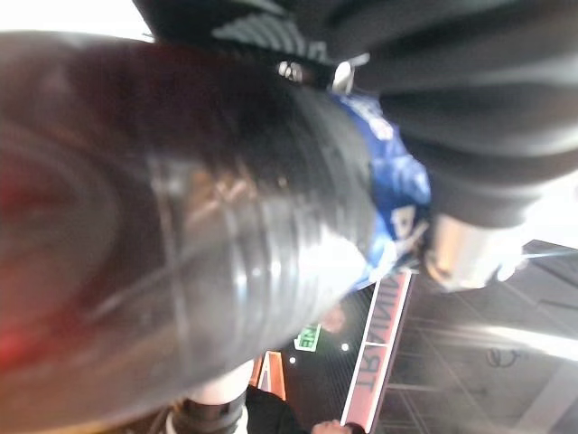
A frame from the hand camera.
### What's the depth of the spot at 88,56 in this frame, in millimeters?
51 mm

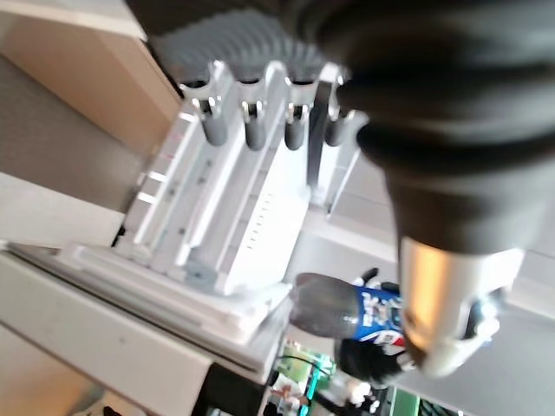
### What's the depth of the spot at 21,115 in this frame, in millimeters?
581 mm

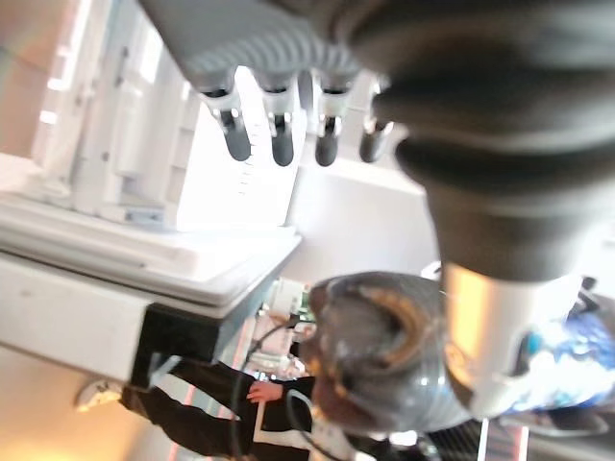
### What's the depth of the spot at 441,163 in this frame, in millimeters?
65 mm

